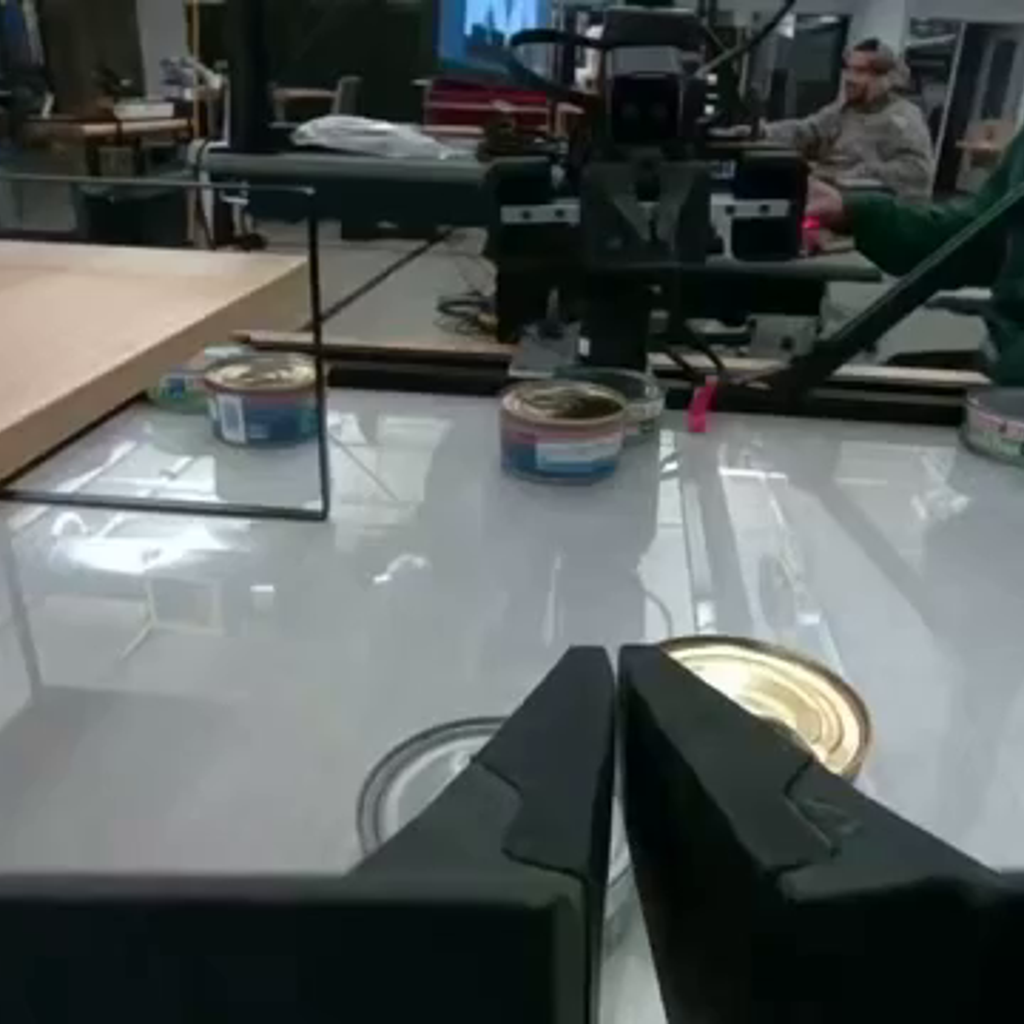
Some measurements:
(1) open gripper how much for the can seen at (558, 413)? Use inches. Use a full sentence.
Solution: The span of the can seen at (558, 413) from edge to edge is 3.1 inches.
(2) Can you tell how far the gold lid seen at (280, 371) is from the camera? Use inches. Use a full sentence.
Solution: The gold lid seen at (280, 371) sits 24.7 inches from the camera.
